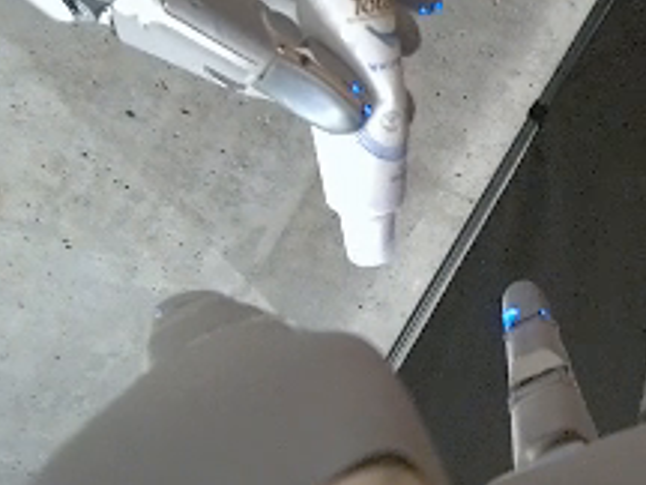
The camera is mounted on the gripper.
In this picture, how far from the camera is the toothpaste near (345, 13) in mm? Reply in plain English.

202 millimeters or so.

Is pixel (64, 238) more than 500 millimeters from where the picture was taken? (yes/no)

Yes

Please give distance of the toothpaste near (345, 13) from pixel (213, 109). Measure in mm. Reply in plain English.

~739 millimeters

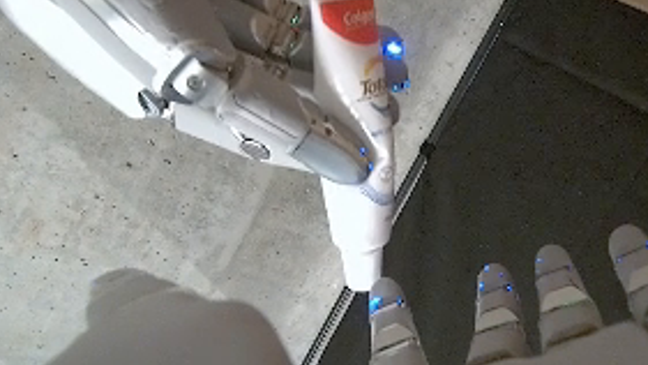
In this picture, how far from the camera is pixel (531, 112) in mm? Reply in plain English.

752 millimeters or so.

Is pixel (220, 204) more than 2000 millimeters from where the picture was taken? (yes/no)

No

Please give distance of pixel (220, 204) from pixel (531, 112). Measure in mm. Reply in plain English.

~554 millimeters

